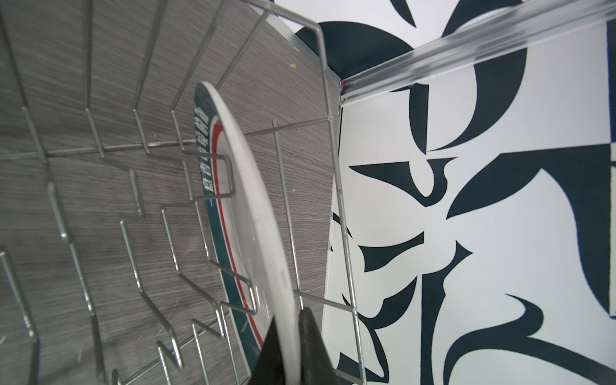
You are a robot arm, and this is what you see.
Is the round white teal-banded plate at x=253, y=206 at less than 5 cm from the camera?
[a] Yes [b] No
b
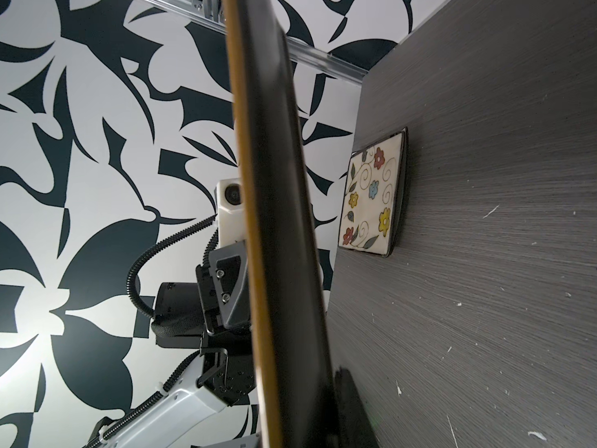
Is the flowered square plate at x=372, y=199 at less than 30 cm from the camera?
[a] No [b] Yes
a
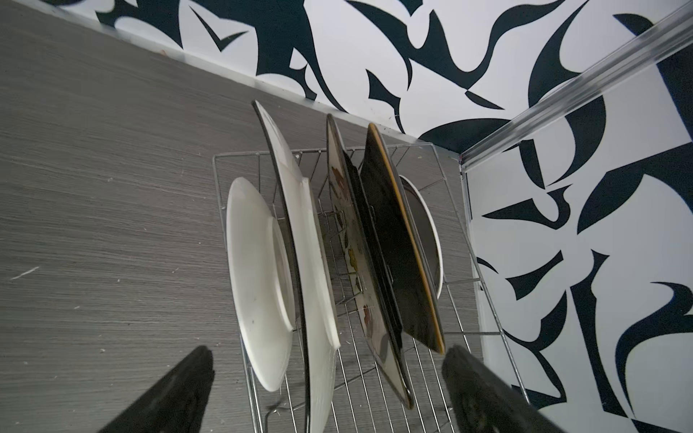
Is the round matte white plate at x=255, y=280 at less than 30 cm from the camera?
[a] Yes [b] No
a
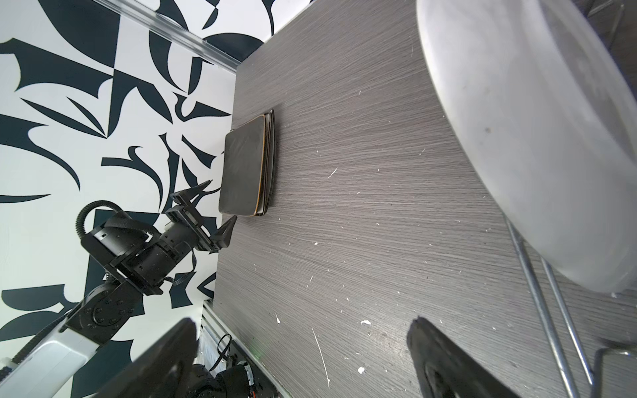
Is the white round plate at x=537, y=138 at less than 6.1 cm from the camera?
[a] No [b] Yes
a
